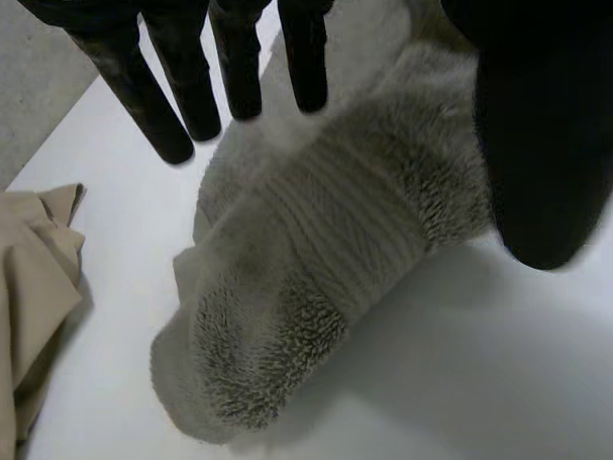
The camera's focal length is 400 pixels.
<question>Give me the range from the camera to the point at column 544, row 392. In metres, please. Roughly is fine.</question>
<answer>The camera is 0.12 metres from the point at column 544, row 392.</answer>
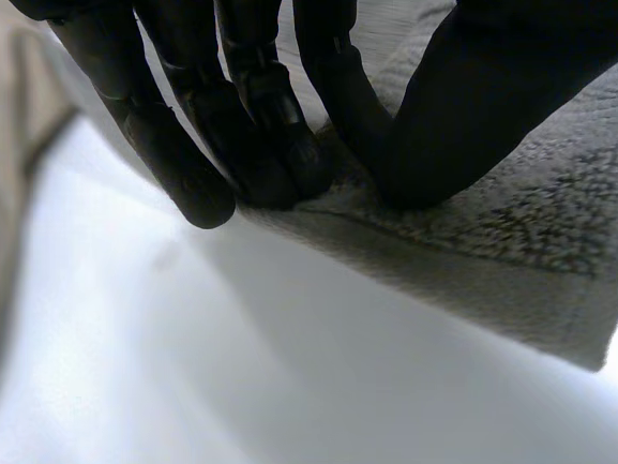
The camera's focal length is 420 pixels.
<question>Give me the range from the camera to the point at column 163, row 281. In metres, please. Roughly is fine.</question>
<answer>The camera is 0.21 metres from the point at column 163, row 281.</answer>
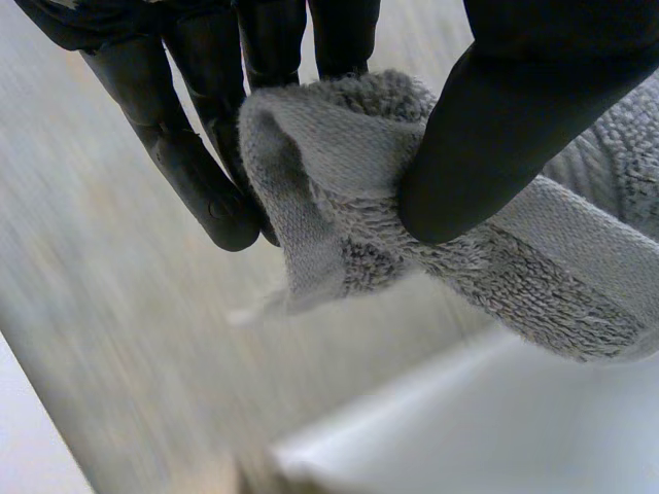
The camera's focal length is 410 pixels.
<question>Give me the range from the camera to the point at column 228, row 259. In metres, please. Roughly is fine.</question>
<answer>The camera is 0.55 metres from the point at column 228, row 259.</answer>
